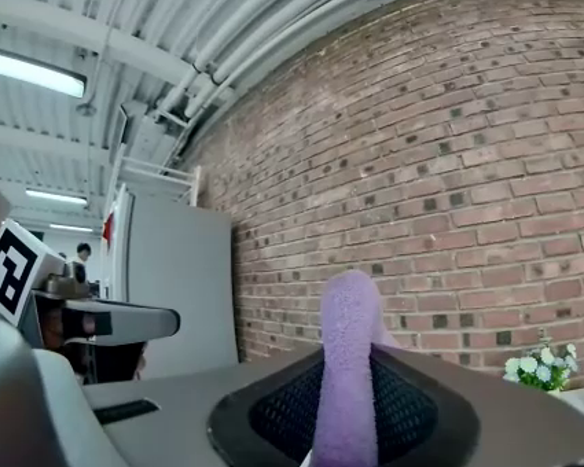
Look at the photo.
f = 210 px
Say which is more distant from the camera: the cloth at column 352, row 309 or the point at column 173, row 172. point at column 173, row 172
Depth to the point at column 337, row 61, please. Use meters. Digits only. 0.878
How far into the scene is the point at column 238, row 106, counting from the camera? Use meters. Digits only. 1.521
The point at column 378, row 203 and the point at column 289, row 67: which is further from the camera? point at column 289, row 67
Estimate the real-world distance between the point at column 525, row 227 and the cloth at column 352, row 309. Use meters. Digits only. 0.609
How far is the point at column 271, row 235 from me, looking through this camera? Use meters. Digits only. 1.005
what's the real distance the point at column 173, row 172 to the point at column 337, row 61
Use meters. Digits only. 1.349
